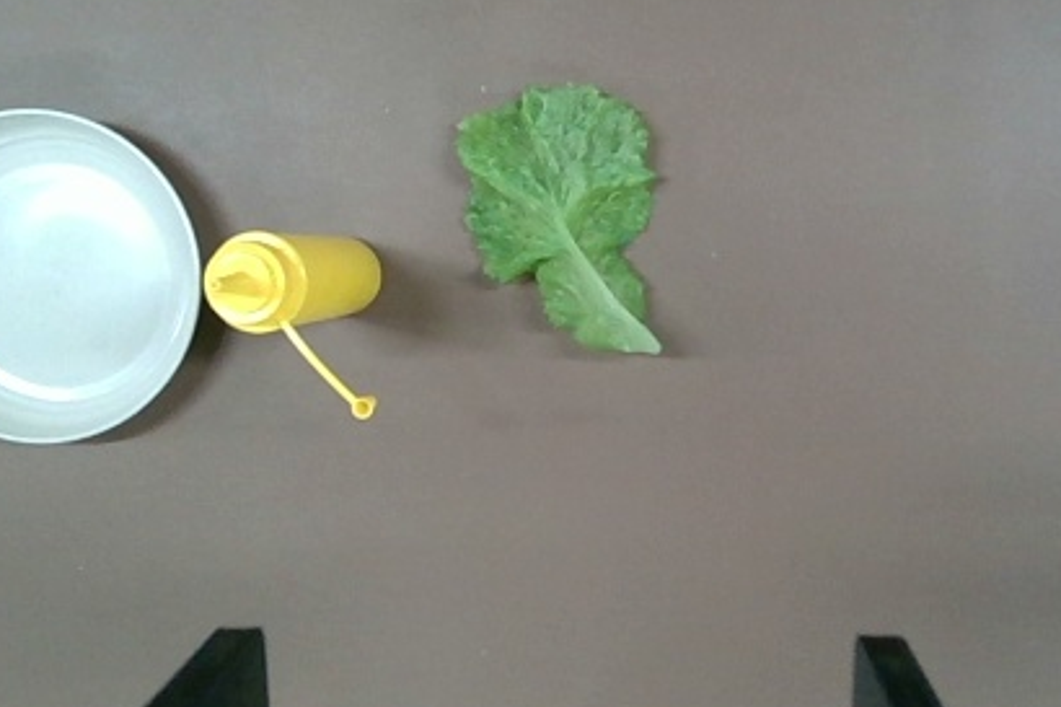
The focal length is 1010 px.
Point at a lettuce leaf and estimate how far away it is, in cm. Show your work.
Position in the image: (557, 167)
Endpoints: (552, 89), (563, 327)
Size in the image = √((563 - 552)² + (327 - 89)²) = 238 px
Actual size ≈ 13.9 cm
Distance = focal length · actual size / size in the image = 1010 · 13.9 / 238 = 59.0 cm
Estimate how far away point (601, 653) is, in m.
0.617
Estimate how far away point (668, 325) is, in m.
0.604
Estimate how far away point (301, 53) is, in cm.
59.9
